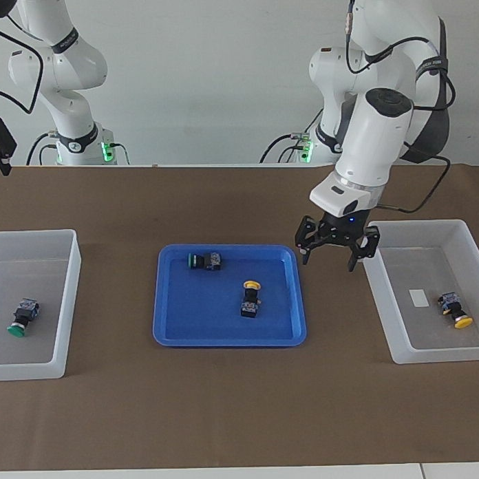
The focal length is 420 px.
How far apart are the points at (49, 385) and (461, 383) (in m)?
0.854
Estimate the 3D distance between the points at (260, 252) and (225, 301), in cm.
15.8
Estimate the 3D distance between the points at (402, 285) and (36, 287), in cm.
87.0
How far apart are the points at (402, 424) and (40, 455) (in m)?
0.697
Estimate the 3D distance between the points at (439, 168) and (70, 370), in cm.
114.7
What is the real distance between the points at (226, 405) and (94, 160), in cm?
87.9
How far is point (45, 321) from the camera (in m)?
0.938
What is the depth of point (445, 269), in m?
1.049
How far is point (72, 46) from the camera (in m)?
1.055
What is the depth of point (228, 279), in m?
1.020
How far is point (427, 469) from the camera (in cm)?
78.8
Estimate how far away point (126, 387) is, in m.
0.862
